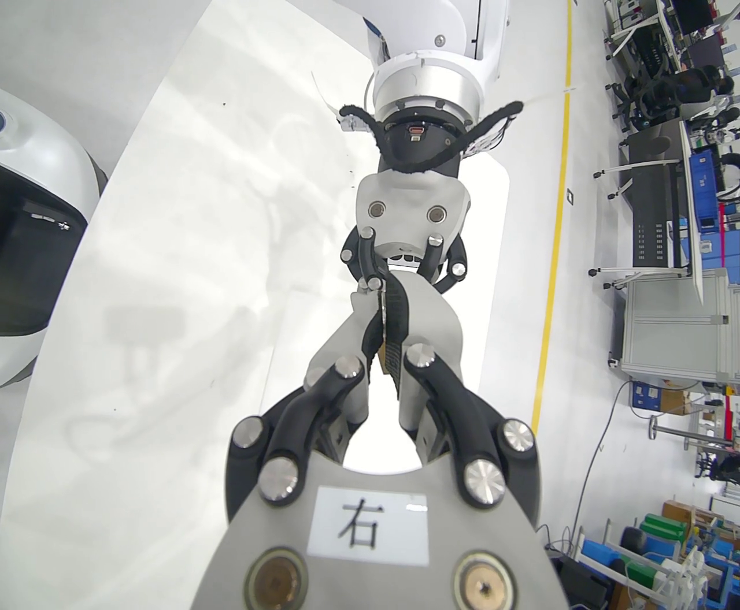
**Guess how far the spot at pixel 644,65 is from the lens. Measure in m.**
Estimated at 3.337 meters.

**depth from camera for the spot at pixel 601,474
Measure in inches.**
About 92.5 inches.

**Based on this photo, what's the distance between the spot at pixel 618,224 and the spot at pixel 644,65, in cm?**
It's about 266.2 centimeters.

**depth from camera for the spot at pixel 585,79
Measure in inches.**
109.0 inches, roughly.

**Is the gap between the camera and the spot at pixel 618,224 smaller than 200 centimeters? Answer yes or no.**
No

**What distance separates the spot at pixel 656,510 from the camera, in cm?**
Looks like 325.6 centimeters.

